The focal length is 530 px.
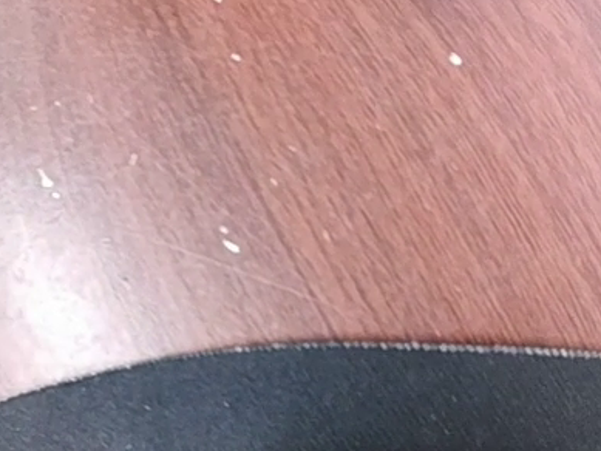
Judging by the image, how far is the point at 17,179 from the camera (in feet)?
0.37

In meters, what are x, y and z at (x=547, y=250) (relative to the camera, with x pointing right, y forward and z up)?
(0.047, 0.093, -0.004)

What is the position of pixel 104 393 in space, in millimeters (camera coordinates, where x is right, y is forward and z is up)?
(-41, 101, -34)

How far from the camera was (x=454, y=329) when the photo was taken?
0.10 metres

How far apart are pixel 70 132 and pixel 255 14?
4.9 cm

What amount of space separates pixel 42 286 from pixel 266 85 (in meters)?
0.07

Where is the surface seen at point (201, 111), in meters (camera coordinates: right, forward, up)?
(-0.021, 0.106, 0.023)

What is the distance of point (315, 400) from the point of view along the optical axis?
95mm

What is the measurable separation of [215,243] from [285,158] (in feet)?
0.07

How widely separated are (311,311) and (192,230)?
0.094 ft

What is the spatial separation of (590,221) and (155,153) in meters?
0.09

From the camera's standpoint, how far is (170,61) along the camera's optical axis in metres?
0.11

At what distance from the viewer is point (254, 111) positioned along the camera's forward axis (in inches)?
4.10

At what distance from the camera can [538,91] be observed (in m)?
0.10

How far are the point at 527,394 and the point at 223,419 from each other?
0.06 m

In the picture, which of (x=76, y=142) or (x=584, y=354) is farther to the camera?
(x=76, y=142)

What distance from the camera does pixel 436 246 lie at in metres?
0.10

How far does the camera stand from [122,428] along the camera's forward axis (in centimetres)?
10.0

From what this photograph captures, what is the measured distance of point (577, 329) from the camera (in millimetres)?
91
